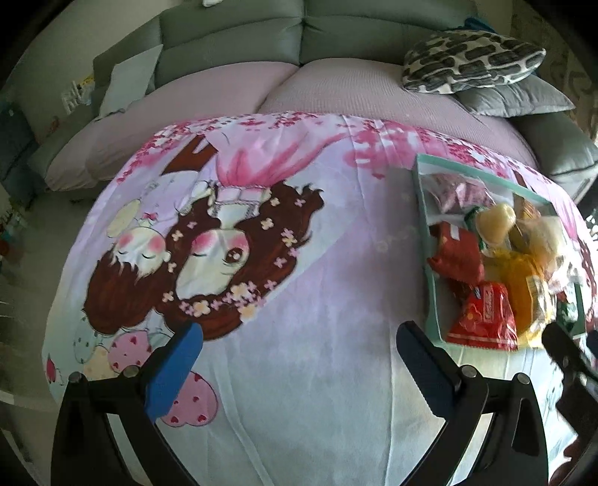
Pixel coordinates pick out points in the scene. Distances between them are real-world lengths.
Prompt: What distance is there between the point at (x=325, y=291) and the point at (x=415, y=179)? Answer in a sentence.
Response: The distance from the point at (x=325, y=291) to the point at (x=415, y=179) is 17.5 cm.

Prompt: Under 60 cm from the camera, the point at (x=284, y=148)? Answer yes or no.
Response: yes

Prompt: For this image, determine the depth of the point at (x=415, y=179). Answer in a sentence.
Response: Relative to the camera, the point at (x=415, y=179) sits at a depth of 24.0 cm.

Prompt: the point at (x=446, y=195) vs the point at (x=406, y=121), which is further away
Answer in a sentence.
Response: Ranking the point at (x=446, y=195) and the point at (x=406, y=121) by depth, the farther comes out as the point at (x=406, y=121).

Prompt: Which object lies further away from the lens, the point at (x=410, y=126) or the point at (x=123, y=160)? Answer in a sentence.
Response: Of the two, the point at (x=410, y=126) and the point at (x=123, y=160), the farther is the point at (x=123, y=160).

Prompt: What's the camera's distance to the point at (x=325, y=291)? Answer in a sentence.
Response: Measured from the camera, the point at (x=325, y=291) is 19.9 cm away.

